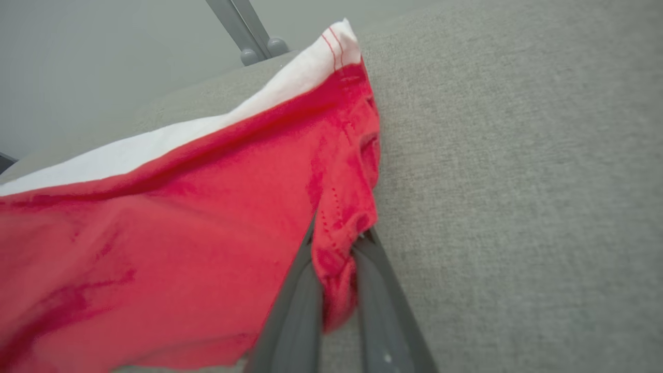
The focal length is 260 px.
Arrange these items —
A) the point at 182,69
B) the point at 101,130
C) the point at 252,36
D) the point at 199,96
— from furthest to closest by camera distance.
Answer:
1. the point at 182,69
2. the point at 252,36
3. the point at 101,130
4. the point at 199,96

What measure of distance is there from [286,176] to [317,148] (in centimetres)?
2.2

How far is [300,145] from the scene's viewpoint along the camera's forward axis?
0.462ft

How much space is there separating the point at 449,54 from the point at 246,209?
15.2 centimetres

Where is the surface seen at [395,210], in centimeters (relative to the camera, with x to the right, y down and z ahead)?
(2.9, 1.1, 11.5)

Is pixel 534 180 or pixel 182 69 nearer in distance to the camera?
pixel 534 180

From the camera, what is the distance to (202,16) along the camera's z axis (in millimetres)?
488

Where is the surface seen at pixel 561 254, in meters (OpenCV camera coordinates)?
(0.081, 0.024, 0.088)

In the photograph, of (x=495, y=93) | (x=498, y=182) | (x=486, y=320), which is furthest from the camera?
(x=495, y=93)

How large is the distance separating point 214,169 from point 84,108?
2.696ft

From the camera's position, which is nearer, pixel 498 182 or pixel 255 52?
pixel 498 182

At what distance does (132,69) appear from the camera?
57.9cm

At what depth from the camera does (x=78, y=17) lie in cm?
47.6

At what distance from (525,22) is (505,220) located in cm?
13.8

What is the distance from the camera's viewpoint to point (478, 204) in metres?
0.105

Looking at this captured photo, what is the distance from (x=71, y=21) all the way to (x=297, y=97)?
0.665m

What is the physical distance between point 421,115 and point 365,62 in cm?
7.0

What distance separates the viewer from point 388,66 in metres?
0.170

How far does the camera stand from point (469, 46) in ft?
0.511

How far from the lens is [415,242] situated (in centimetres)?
10.6

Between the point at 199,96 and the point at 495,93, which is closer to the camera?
the point at 495,93

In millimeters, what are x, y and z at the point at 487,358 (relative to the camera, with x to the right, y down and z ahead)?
(50, 56, 81)
